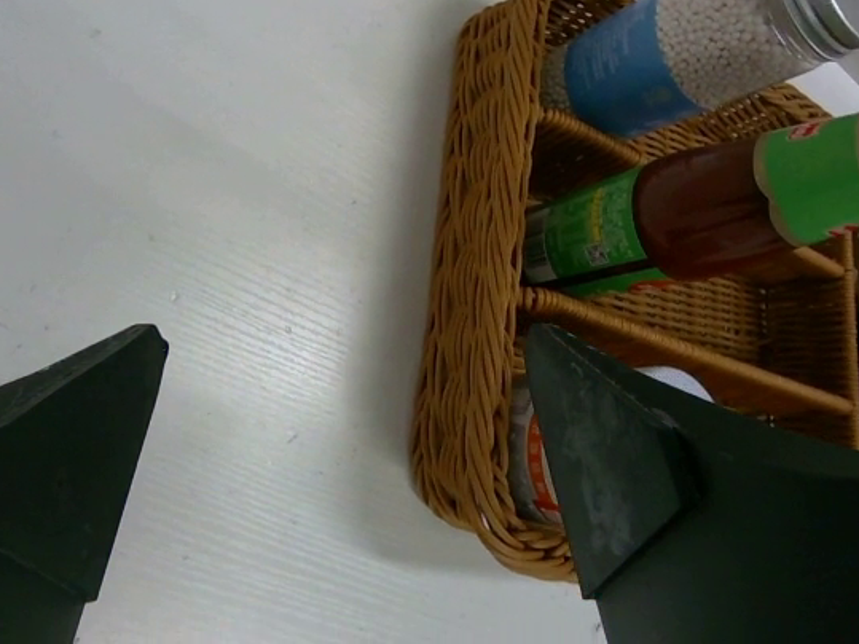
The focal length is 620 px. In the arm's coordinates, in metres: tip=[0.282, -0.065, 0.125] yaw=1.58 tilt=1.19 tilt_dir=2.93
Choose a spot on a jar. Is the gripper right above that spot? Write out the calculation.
Jar: pixel (778, 5)
Going straight down, the gripper lands at: (207, 375)
Gap right in the image ≈ 0.154 m
Gap up in the image ≈ 0.126 m
Image right, in the arm's axes = (cos(yaw), sin(yaw)) = (cos(1.58), sin(1.58)) = (-0.009, 1.000)
Image up, in the arm's axes = (-sin(yaw), cos(yaw)) = (-1.000, -0.009)
Move = gap right × image right + gap up × image up = 0.154 × (-0.009, 1.000) + 0.126 × (-1.000, -0.009) = (-0.127, 0.153) m
Target = tip + move = (0.282, -0.065) + (-0.127, 0.153) = (0.155, 0.088) m
Distance to move = √((-0.127)² + 0.153²) = 0.199 m
Lined up (within 0.02 m)? 0.199 ≥ 0.02, so no
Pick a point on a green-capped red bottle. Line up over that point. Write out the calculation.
Green-capped red bottle: pixel (708, 212)
Going straight down, the gripper lands at: (207, 375)
Gap right in the image ≈ 0.144 m
Gap up in the image ≈ 0.055 m
Image right, in the arm's axes = (cos(yaw), sin(yaw)) = (cos(1.58), sin(1.58)) = (-0.009, 1.000)
Image up, in the arm's axes = (-sin(yaw), cos(yaw)) = (-1.000, -0.009)
Move = gap right × image right + gap up × image up = 0.144 × (-0.009, 1.000) + 0.055 × (-1.000, -0.009) = (-0.056, 0.144) m
Target = tip + move = (0.282, -0.065) + (-0.056, 0.144) = (0.226, 0.079) m
Distance to move = √((-0.056)² + 0.144²) = 0.155 m
Lined up before the move (within 0.02 m)? 0.155 ≥ 0.02, so no
